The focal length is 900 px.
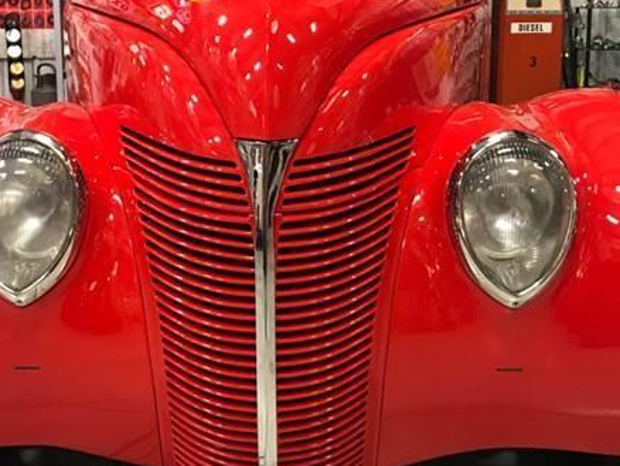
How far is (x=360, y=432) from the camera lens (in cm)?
170

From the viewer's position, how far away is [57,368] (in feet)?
5.45

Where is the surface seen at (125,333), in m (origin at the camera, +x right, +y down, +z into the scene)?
(-0.33, 0.18, 1.63)

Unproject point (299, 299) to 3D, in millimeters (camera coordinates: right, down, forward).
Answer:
(-19, 115, 1587)

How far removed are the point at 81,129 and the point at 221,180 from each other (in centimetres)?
36

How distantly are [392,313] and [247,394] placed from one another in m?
0.30

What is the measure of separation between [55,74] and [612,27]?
4945 millimetres

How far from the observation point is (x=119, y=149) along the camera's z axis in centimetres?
170

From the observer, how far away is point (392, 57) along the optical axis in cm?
169

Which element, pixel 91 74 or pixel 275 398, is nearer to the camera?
pixel 275 398

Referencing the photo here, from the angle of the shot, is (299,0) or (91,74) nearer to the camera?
(299,0)

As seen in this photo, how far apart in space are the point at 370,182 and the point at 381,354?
0.31 meters

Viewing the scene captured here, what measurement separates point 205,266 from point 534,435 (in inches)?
27.6

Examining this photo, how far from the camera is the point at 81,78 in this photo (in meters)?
2.13

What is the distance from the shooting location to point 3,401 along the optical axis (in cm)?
169

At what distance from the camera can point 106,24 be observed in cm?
191

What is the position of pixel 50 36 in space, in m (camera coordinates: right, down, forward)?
(-2.30, -1.74, 7.83)

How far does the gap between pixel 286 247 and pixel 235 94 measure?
0.91ft

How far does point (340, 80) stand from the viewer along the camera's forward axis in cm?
160

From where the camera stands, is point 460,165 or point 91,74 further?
point 91,74

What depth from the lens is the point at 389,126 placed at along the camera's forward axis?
166 cm
